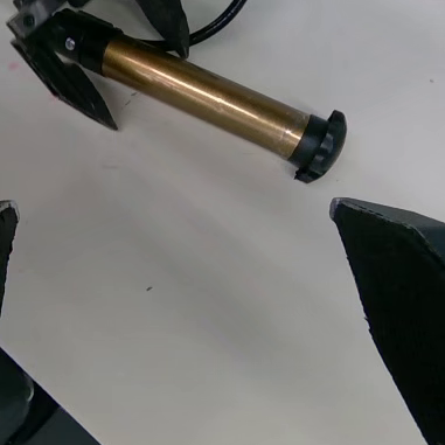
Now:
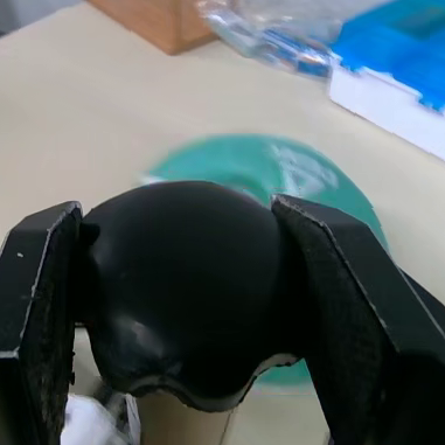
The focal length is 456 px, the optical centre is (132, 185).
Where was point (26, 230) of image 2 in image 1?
on the gripper
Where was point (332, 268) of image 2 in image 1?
on the gripper
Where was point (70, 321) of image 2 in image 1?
on the gripper
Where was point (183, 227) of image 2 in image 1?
moved
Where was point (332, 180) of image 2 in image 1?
out of view
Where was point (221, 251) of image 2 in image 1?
moved
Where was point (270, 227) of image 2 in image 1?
on the gripper
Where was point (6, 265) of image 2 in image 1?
on the gripper
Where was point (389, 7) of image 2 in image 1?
out of view
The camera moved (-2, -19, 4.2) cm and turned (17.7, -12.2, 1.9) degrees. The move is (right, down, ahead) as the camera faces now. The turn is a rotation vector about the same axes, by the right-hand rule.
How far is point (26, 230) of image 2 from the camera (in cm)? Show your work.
In image 1: it moves with the camera, so can't triangulate
Estimated depth ≈ 7.7 cm
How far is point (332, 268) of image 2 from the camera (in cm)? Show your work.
In image 1: it moves with the camera, so can't triangulate
Estimated depth ≈ 6.9 cm
